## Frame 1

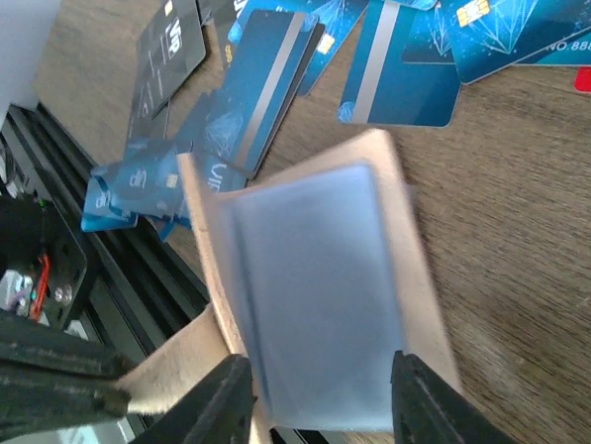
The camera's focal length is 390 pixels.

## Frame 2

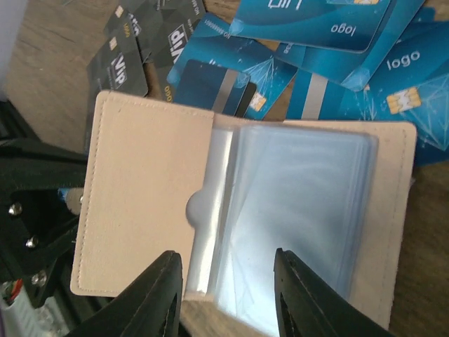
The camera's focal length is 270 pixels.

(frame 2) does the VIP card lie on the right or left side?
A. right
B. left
A
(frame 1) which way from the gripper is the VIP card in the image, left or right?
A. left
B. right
B
